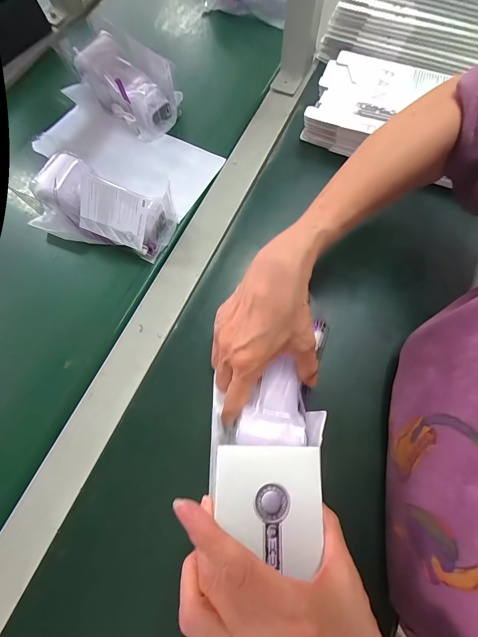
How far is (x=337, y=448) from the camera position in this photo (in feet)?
1.024

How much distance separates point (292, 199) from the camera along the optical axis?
0.397 m

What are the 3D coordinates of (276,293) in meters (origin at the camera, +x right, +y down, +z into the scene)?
(0.030, -0.019, 0.223)

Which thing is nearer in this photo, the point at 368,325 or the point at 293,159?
the point at 368,325

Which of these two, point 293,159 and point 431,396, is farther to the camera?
point 293,159

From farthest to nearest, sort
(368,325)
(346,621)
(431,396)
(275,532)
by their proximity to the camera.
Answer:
(368,325) > (431,396) > (275,532) > (346,621)

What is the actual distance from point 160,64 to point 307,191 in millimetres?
273

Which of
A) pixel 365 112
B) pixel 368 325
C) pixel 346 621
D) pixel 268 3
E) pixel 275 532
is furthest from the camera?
pixel 268 3

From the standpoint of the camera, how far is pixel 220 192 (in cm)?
38.1

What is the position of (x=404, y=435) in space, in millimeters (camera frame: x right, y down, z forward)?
(149, 105, 254)

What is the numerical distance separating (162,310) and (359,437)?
263mm

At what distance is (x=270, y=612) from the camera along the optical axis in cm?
15.3

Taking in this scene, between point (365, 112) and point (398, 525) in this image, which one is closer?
point (398, 525)

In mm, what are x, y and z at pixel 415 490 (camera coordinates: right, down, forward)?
(139, 135, 222)

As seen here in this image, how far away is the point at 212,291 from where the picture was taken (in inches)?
13.68

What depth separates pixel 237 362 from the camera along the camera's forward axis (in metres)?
0.237

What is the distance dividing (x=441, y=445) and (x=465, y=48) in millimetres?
506

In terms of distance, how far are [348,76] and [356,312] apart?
0.327 meters

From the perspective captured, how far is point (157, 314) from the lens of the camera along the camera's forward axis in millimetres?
329

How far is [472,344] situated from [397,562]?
0.183 m

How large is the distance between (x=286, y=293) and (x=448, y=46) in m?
0.448

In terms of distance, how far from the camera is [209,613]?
0.167m

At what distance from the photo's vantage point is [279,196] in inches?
15.52
